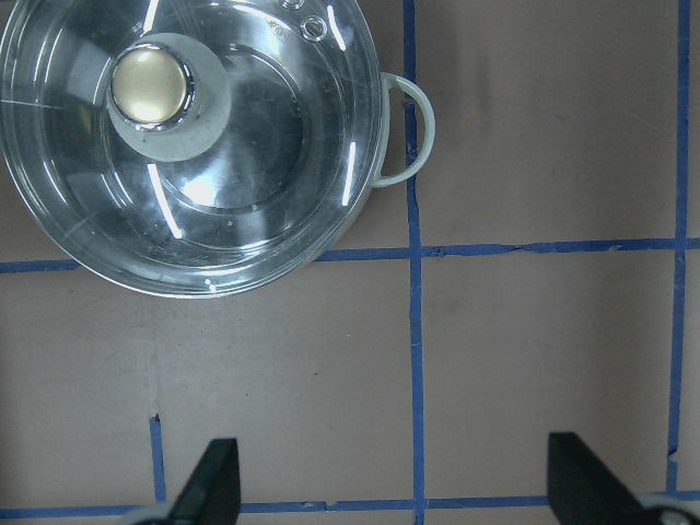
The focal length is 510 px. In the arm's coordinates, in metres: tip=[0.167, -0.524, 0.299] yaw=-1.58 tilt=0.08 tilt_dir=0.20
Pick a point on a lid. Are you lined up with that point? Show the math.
Lid: at (251, 186)
Spot straight below the gripper: (372, 314)
Gap right in the image: about -0.094 m
Gap up in the image: about 0.111 m
Image right, in the arm's axes = (cos(yaw), sin(yaw)) = (cos(-1.58), sin(-1.58)) = (-0.009, -1.000)
Image up, in the arm's axes = (-sin(yaw), cos(yaw)) = (1.000, -0.009)
Move = gap right * image right + gap up * image up = -0.094 * (-0.009, -1.000) + 0.111 * (1.000, -0.009) = (0.112, 0.093) m
Target = tip + move = (0.167, -0.524) + (0.112, 0.093) = (0.279, -0.431) m
Length of the move = sqrt(0.112^2 + 0.093^2) = 0.146 m
Lined up (within 0.02 m)? 0.146 >= 0.02, so no
